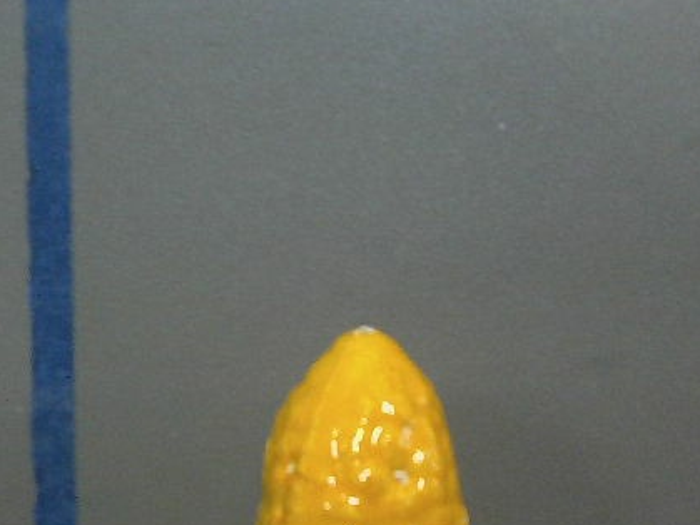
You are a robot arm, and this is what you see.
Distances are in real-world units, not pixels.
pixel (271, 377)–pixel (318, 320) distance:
1.6 cm
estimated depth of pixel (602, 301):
16.3 cm
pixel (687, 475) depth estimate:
16.3 cm
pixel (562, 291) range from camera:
16.3 cm
